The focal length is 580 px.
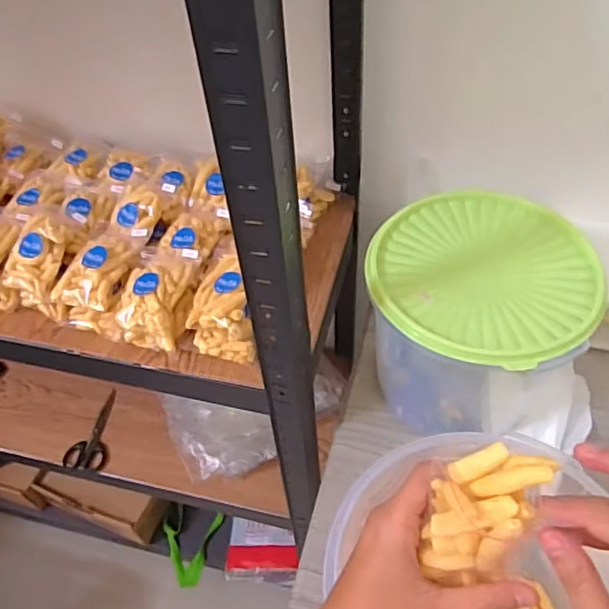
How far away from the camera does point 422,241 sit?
1.887 feet

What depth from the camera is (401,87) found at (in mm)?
660

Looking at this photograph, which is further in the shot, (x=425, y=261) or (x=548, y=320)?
(x=425, y=261)

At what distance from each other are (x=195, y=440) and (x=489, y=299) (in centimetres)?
55.2

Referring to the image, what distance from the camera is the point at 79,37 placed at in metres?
0.851

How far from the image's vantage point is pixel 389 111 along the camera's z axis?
67.6 cm

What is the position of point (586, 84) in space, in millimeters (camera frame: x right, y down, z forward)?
(294, -229, 614)

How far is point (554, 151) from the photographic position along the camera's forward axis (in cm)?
66.4

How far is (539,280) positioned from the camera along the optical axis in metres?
0.528

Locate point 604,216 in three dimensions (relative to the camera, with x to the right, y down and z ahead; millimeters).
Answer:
(347, -102, 679)

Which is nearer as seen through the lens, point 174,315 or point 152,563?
point 174,315

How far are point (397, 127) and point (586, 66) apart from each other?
20.2 centimetres

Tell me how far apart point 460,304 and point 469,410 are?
178mm

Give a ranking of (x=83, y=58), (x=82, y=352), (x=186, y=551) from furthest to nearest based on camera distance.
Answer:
(x=186, y=551) > (x=83, y=58) > (x=82, y=352)

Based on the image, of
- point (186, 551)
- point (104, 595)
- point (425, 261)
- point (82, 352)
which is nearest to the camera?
point (425, 261)

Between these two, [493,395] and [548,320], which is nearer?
[548,320]

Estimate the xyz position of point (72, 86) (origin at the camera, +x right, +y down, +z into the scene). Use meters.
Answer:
(-0.352, -0.332, 0.883)

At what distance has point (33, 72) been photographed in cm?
87.5

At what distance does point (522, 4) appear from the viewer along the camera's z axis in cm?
59.7

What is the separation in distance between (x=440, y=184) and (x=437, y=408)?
10.84 inches

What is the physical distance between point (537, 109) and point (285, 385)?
41.2 centimetres

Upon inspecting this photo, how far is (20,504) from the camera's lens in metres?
1.231

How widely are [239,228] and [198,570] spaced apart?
0.982 m
